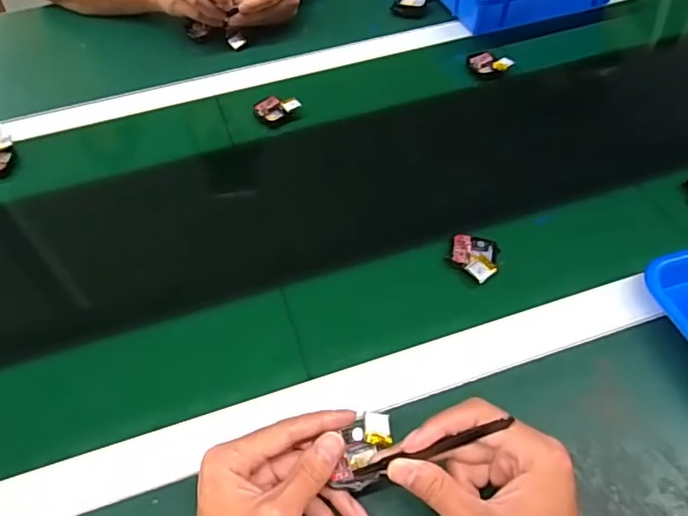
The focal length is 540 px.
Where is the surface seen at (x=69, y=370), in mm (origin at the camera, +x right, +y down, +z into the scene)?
(-224, 91, 432)

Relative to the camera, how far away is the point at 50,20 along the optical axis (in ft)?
2.53

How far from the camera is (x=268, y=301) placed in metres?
0.49

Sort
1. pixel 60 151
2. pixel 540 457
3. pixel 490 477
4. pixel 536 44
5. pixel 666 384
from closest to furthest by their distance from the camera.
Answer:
pixel 540 457, pixel 490 477, pixel 666 384, pixel 60 151, pixel 536 44

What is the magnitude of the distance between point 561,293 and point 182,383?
339 mm

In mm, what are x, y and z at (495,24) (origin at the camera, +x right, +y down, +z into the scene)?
(204, -317, 717)

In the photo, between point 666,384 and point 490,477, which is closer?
point 490,477

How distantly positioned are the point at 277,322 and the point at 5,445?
0.23 metres

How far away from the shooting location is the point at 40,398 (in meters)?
0.43

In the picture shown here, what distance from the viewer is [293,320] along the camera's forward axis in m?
0.48

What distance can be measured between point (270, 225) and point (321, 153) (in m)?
0.12

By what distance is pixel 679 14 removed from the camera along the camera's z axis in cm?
80.0

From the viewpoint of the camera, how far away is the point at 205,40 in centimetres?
73.5

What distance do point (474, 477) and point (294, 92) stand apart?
477mm

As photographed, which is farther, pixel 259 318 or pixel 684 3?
pixel 684 3

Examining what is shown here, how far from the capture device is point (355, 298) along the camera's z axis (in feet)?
1.65

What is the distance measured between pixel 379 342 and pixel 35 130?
48.2cm

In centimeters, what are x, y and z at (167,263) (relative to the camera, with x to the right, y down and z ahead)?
(-25.6, 0.7, 75.9)

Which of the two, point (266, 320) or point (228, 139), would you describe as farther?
point (228, 139)

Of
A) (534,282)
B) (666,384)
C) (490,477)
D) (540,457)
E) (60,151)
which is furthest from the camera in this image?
(60,151)

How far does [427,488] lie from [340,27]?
61.0cm

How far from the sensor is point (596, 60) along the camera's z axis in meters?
1.31

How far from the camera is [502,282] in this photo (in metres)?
0.50
